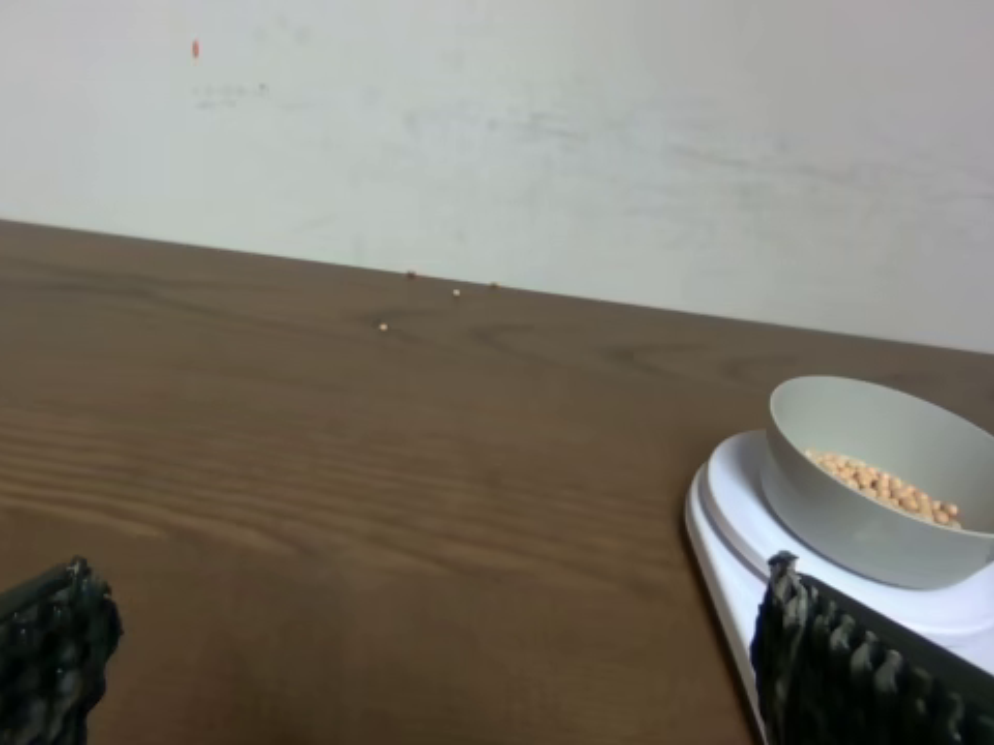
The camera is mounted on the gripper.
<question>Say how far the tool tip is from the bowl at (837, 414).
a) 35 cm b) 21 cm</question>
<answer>a) 35 cm</answer>
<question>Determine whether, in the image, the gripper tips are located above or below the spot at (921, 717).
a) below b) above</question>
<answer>b) above</answer>
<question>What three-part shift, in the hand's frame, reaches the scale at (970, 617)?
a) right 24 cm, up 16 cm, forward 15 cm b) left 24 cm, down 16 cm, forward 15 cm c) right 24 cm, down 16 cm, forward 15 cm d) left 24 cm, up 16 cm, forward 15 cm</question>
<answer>c) right 24 cm, down 16 cm, forward 15 cm</answer>
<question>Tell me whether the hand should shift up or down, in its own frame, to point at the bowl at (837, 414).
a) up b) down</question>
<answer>b) down</answer>
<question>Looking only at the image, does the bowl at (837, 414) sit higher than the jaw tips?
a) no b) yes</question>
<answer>b) yes</answer>
